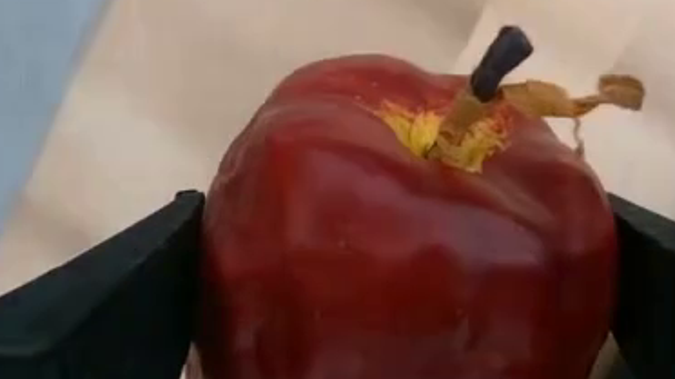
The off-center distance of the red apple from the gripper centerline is 0.004 m left.
